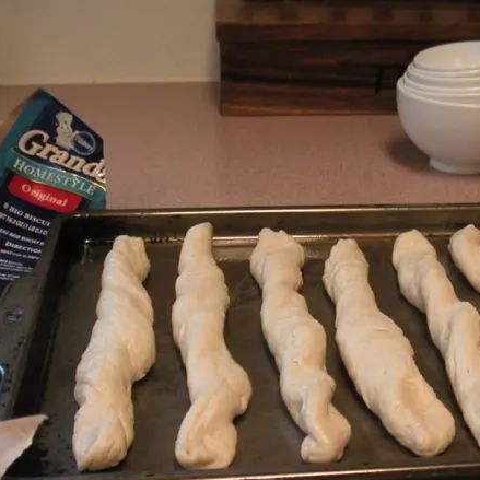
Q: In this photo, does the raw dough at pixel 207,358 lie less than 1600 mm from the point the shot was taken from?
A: Yep
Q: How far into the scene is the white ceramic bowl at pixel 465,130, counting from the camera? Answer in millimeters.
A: Around 1203 mm
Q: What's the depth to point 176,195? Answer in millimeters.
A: Around 1197 mm
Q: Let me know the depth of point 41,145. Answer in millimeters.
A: Around 1030 mm
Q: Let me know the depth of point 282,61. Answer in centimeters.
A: Around 133.5 cm
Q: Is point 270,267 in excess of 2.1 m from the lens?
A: Nope
